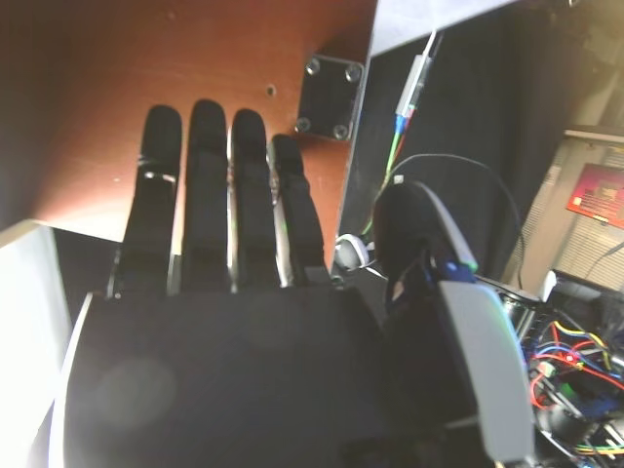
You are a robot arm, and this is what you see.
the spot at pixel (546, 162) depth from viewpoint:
1019 mm
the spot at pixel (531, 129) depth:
940 mm
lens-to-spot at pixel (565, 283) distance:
446 mm
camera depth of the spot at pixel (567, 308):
432 mm
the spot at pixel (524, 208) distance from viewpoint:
1061 mm
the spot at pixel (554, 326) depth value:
379 mm
